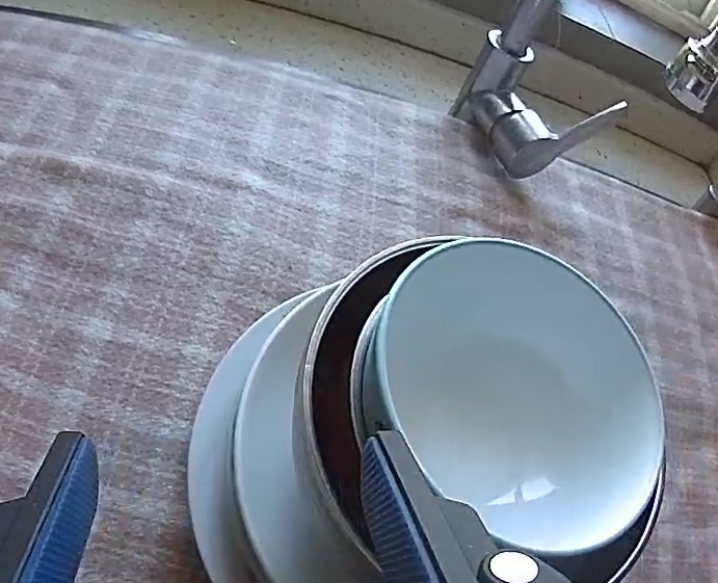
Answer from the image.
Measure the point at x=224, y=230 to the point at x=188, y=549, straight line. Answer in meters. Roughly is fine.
0.17
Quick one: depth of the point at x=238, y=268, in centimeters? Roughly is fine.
33
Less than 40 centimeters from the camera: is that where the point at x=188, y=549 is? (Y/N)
Y
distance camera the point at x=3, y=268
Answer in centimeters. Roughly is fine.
29
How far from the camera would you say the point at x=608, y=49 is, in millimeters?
576
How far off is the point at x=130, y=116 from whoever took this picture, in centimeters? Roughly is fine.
37
